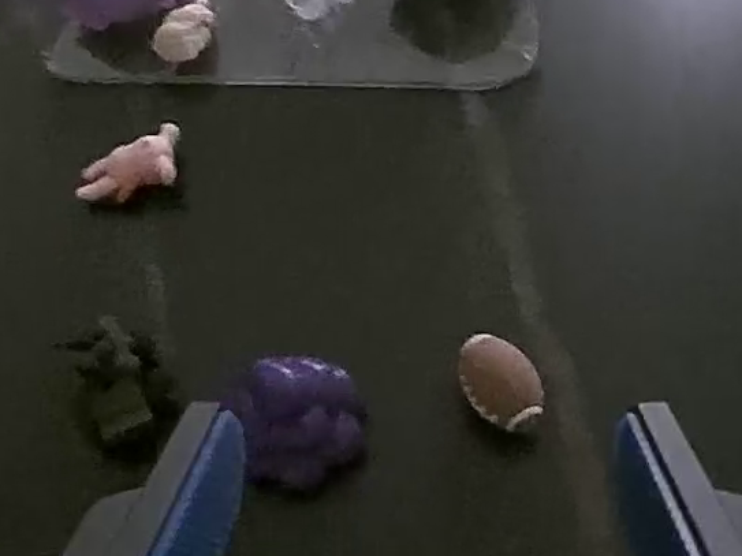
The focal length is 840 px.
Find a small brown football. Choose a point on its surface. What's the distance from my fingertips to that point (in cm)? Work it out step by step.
Where the fingertips would meet: pixel (437, 426), depth ≈ 12.9 cm
Small brown football: pixel (502, 387), depth ≈ 22.6 cm
Forward = object depth − fingertip depth = 22.6 − 12.9 = 9.7 cm
Right of the fingertips ≈ 1.9 cm
Down from the fingertips ≈ 1.6 cm
Distance = √(forward² + right² + down²) = √(9.7² + 1.9² + 1.6²) = 10.0 cm
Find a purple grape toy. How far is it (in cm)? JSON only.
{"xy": [297, 405], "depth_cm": 21.4}
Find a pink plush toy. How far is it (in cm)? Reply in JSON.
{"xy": [137, 164], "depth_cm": 29.1}
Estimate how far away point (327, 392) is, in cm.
22.1
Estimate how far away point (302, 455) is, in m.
0.218
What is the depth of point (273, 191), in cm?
29.6
